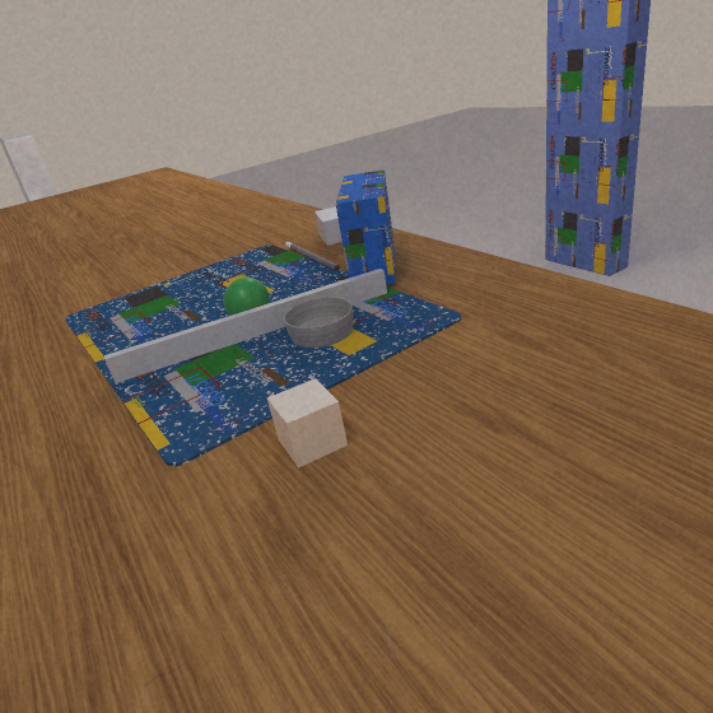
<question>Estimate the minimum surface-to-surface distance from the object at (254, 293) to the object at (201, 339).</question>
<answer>about 0.3 inches</answer>
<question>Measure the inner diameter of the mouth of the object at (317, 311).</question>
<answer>about 2.3 inches</answer>
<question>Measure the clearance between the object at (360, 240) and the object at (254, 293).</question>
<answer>about 3.2 inches</answer>
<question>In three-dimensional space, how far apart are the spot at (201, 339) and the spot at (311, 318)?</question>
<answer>about 3.9 inches</answer>
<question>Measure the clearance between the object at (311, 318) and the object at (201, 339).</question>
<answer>about 0.2 inches</answer>
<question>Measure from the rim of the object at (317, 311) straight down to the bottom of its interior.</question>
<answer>about 0.7 inches</answer>
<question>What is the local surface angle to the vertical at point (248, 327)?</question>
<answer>about 0 deg</answer>
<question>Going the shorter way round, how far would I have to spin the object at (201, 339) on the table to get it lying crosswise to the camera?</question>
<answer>about 24 deg</answer>
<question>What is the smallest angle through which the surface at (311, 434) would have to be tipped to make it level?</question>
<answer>about 90 deg</answer>
